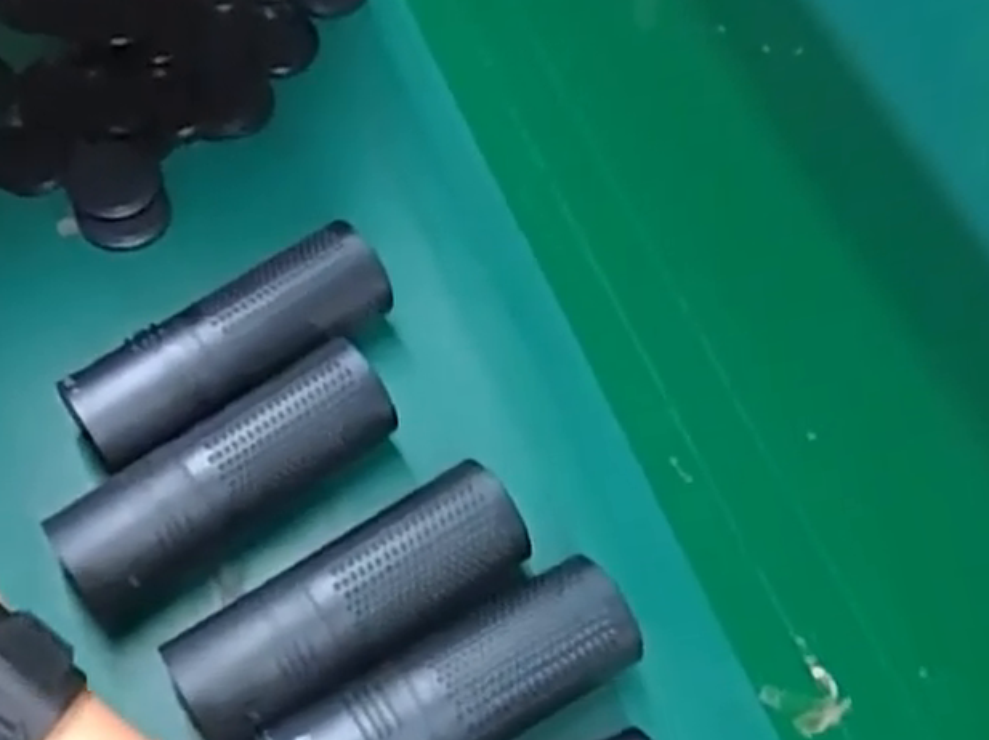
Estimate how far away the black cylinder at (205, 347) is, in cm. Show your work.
Endpoints: (81, 429), (377, 254)
Real size ≈ 17.1 cm
Apparent size = √((377 - 81)² + (429 - 254)²) = 344 px
Focal length ≈ 1120 px
Distance from the camera = focal length · real size / apparent size = 1120 · 17.1 / 344 = 55.7 cm
